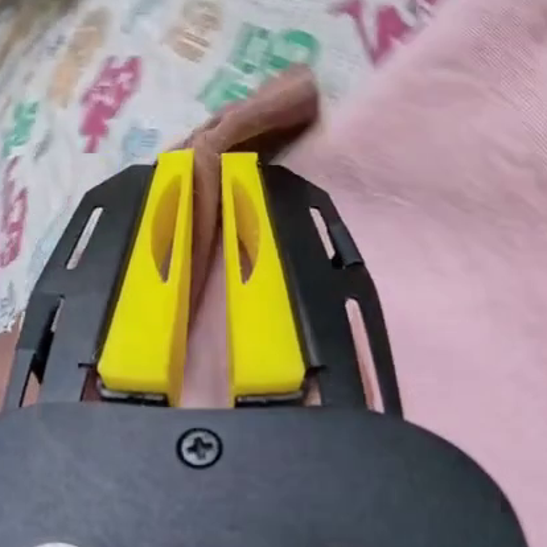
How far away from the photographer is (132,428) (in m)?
0.054

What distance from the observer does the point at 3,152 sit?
755mm

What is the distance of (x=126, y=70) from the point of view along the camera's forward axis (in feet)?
1.555

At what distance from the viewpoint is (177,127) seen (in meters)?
0.390

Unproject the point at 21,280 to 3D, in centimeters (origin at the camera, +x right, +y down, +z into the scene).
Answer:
(-42.1, 3.6, 54.8)

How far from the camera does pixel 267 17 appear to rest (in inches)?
13.38

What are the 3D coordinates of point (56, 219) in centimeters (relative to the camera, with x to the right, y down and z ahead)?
(-33.6, -6.8, 51.0)

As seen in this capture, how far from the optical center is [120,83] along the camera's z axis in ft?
1.564

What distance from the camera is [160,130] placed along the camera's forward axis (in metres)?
0.404

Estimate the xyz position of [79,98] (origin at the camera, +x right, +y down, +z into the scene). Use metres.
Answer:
(-0.345, -0.301, 0.548)

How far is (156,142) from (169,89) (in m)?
0.074

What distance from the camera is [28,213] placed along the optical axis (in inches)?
22.89

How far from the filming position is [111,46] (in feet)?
1.706
